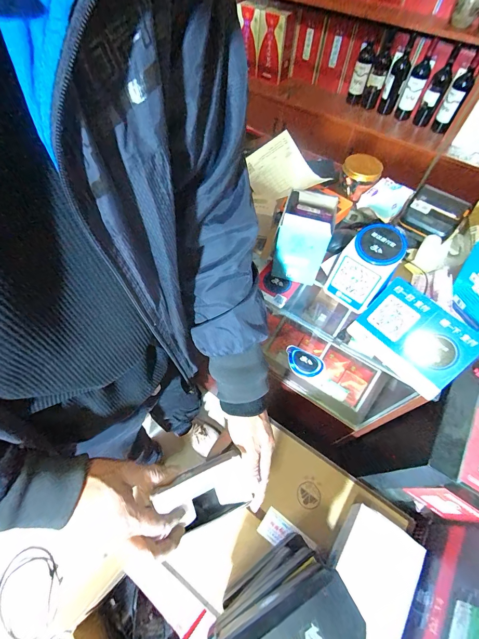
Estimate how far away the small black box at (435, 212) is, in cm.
63.8
